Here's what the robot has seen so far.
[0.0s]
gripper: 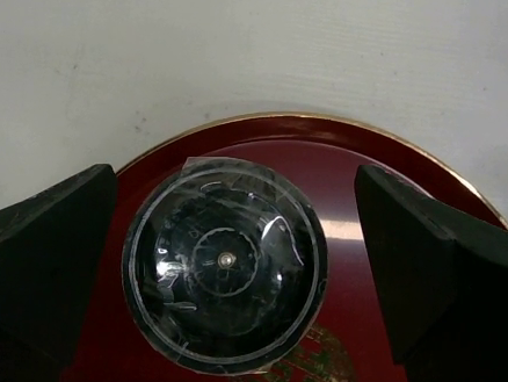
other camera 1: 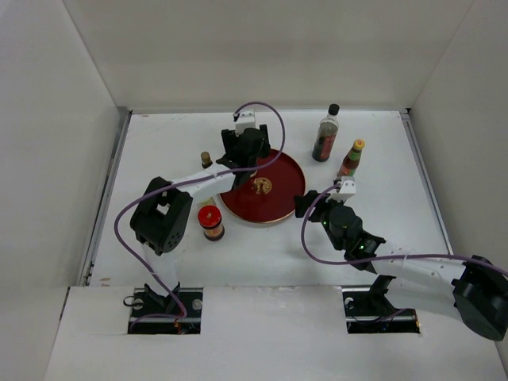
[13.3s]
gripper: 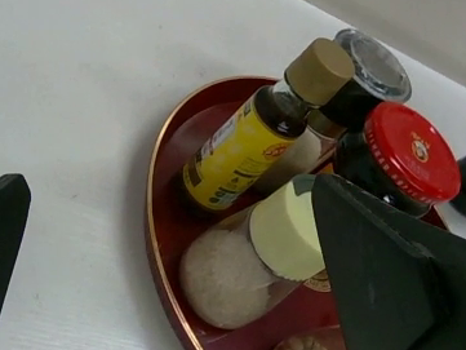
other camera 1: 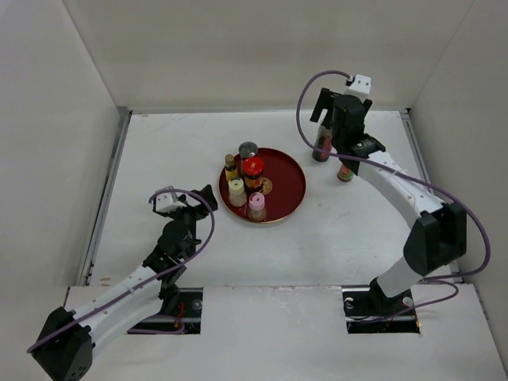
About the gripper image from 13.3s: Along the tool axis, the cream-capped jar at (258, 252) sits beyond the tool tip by 0.036 metres.
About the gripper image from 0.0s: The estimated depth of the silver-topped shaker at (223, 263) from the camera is 0.136 metres.
